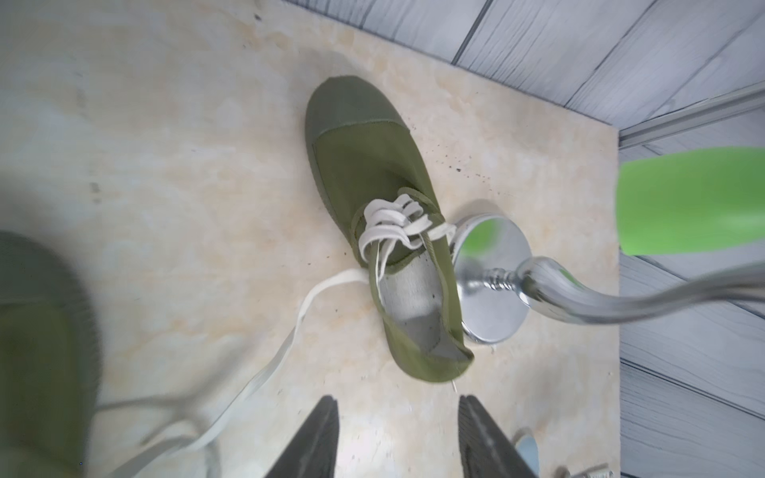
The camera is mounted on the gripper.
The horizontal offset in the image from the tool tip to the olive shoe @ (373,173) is 1.4 cm left.
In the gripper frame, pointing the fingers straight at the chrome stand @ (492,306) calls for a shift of 11.3 cm right and 9.8 cm down.
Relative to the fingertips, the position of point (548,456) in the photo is lower.
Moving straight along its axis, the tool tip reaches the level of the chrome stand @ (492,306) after 18.0 cm.
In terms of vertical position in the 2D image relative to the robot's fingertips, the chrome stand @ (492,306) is further up.
